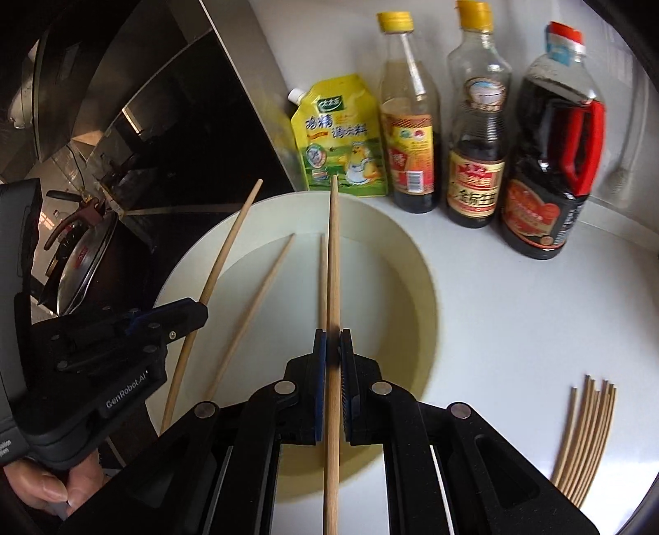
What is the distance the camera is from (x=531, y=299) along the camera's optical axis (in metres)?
0.207

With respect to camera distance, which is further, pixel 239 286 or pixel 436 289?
pixel 239 286

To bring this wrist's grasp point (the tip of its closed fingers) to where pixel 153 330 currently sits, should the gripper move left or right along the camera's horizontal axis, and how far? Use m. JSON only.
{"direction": "left", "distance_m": 0.098}

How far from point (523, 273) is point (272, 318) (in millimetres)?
282

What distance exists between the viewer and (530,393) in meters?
0.162

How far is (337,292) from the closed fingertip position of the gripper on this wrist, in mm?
32

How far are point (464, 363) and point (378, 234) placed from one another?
148 millimetres

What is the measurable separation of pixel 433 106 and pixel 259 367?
30.6 centimetres

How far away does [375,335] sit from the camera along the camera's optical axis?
0.216 m

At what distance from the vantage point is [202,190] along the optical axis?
0.420 metres

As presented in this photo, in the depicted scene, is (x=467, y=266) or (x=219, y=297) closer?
(x=467, y=266)

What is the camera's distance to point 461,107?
17.0 cm

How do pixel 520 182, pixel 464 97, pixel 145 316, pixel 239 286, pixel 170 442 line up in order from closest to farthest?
1. pixel 170 442
2. pixel 145 316
3. pixel 464 97
4. pixel 520 182
5. pixel 239 286

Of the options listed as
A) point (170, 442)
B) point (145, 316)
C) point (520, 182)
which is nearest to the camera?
point (170, 442)

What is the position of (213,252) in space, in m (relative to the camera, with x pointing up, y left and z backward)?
(0.035, 0.146, -0.289)

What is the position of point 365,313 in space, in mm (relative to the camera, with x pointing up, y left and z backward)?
(-30, -31, -229)

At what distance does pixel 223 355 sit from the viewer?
0.804ft

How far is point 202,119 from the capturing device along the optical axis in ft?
0.874

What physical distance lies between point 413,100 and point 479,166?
9.0 cm

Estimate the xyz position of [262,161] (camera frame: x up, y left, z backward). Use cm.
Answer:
(16.5, 9.5, -31.6)

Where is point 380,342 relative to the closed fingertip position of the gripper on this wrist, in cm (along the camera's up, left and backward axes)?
(-1.6, -4.2, -8.2)

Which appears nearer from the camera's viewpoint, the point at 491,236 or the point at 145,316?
the point at 145,316

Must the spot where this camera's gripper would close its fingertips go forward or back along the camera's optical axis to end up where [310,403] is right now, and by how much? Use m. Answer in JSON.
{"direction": "back", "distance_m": 0.055}

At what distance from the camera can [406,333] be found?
0.208 meters

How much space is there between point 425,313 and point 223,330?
0.211 meters

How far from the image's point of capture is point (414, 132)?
208mm

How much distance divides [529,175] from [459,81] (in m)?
0.108
